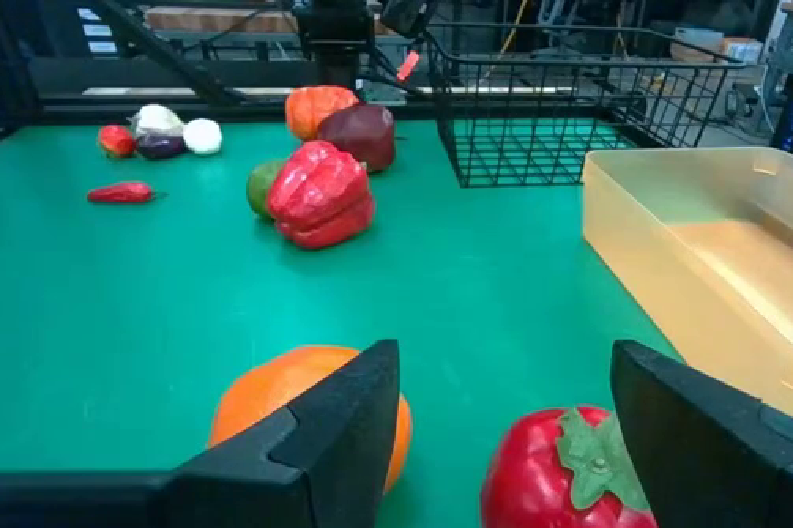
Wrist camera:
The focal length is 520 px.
Question: Verify: width of the red lumpy pepper @ (320, 204) > 100 millimeters?
Answer: no

Question: Give me the direct distance from the red lumpy pepper @ (320, 204) to the orange round fruit @ (312, 103). Tell me briefly.
Answer: Estimated: 219 millimeters.

Question: Estimate the camera's range to the orange round fruit @ (312, 103). Tell me briefly.
Answer: I'd say 534 millimeters.

